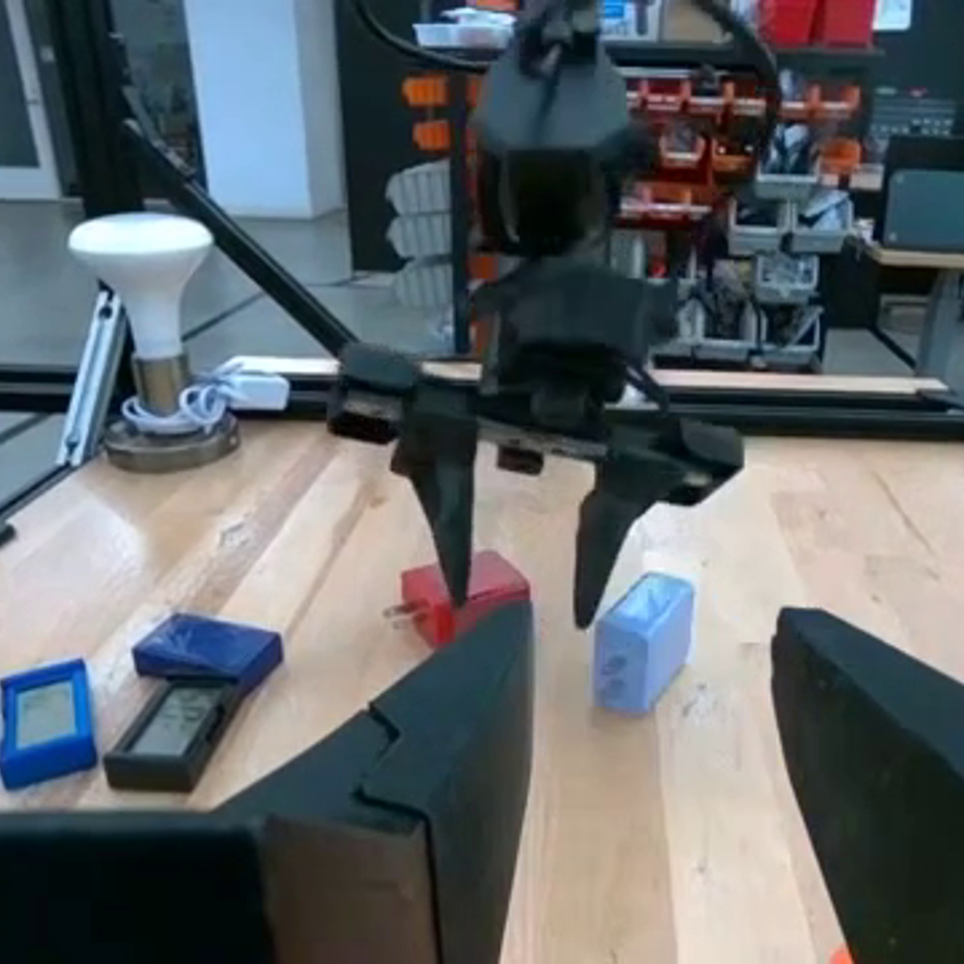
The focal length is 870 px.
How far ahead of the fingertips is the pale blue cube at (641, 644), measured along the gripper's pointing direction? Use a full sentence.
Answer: Moving straight along its axis, the tool tip reaches the level of the pale blue cube at (641, 644) after 0.252 m.
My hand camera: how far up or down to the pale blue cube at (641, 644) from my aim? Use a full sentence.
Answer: Relative to where the jaws point in the wrist view, the pale blue cube at (641, 644) is 0.151 m down.
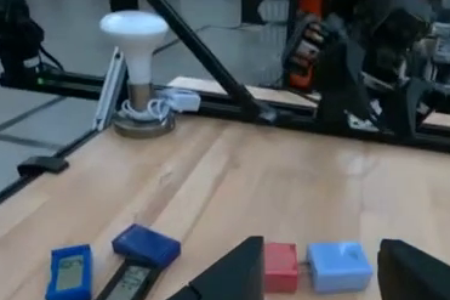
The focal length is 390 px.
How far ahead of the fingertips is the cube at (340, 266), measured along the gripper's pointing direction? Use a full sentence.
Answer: Moving straight along its axis, the tool tip reaches the level of the cube at (340, 266) after 0.229 m.
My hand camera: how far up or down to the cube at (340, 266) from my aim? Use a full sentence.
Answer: Relative to where the jaws point in the wrist view, the cube at (340, 266) is 0.150 m down.
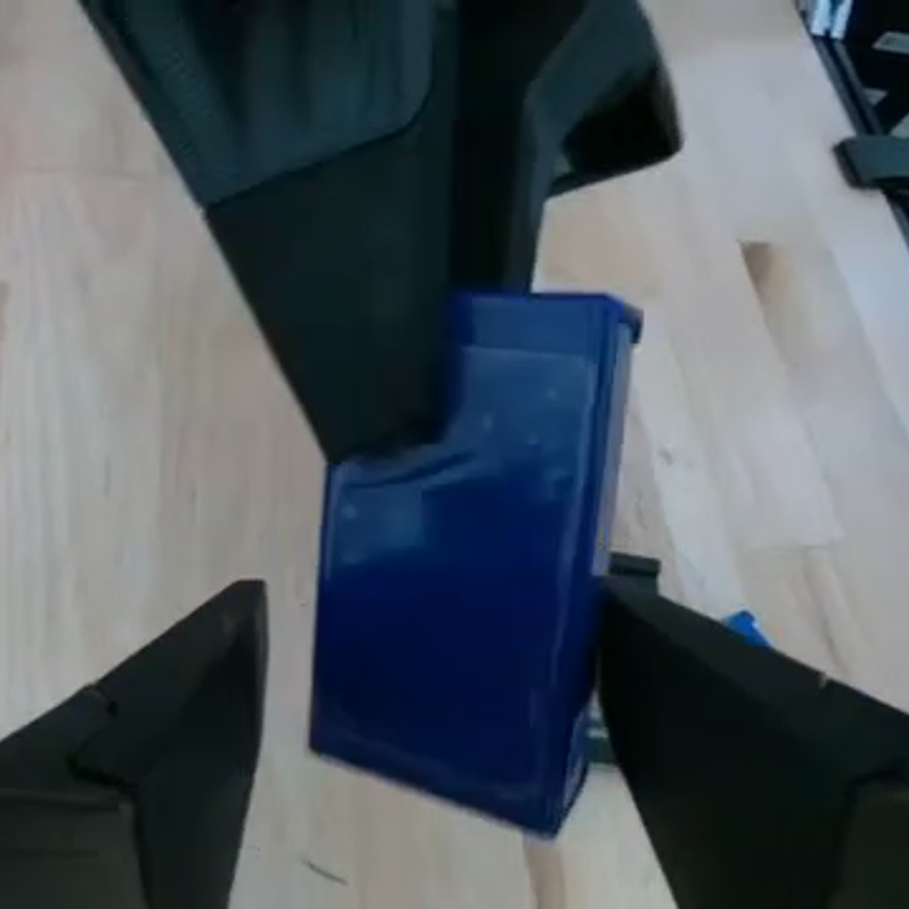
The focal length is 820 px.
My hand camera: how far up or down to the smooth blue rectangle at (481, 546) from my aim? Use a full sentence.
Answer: Relative to where the jaws point in the wrist view, the smooth blue rectangle at (481, 546) is 0.016 m up.
